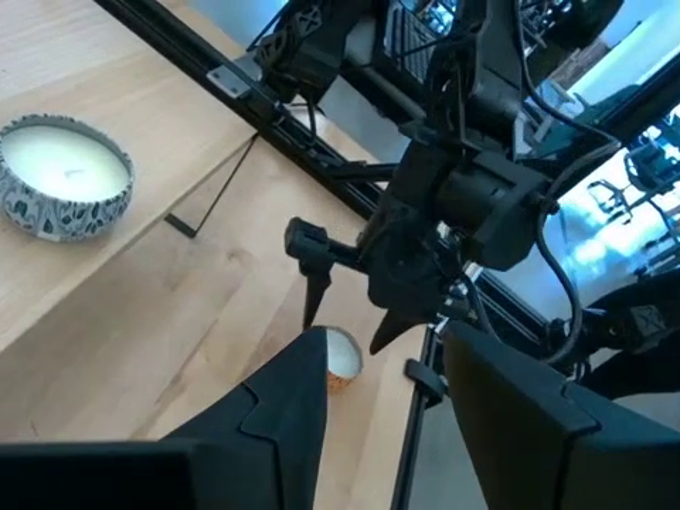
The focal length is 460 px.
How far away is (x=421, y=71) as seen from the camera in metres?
0.931

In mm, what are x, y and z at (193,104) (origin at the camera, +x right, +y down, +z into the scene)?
(-115, -118, 359)

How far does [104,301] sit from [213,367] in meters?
0.107

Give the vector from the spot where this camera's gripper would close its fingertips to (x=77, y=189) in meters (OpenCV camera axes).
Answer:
(-0.137, -0.052, 0.111)

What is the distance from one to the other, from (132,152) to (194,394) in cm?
19.9

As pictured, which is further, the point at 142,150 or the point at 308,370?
the point at 142,150

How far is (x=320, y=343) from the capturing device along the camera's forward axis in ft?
0.310

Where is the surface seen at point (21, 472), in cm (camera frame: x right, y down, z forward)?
(-2.5, 1.7, 3.6)

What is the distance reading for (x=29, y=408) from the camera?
0.303 meters

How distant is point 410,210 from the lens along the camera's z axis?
366 mm

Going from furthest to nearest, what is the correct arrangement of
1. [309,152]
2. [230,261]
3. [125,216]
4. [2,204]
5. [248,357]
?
[309,152]
[230,261]
[248,357]
[125,216]
[2,204]

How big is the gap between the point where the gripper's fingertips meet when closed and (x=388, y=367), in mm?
438

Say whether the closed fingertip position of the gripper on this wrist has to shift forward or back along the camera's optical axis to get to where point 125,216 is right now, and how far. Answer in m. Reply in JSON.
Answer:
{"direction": "forward", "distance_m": 0.151}

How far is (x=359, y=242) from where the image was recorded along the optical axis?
0.402m

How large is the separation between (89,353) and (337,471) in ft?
0.765

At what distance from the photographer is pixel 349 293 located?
1.861 feet

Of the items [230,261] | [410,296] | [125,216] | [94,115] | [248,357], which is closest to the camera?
[125,216]

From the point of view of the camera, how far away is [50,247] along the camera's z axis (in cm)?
22.4

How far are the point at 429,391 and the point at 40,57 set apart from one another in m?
0.486

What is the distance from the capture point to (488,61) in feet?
1.101

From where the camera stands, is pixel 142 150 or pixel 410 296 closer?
pixel 142 150

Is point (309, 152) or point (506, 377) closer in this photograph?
point (506, 377)

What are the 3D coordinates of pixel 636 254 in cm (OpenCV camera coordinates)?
(248.1, -0.5, 380.8)

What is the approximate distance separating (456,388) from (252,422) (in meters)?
0.050

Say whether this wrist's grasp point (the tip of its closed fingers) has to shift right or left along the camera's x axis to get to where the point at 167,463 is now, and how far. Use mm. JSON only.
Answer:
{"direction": "left", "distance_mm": 23}

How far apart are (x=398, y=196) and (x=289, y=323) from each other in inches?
7.49

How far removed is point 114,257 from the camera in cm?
24.3
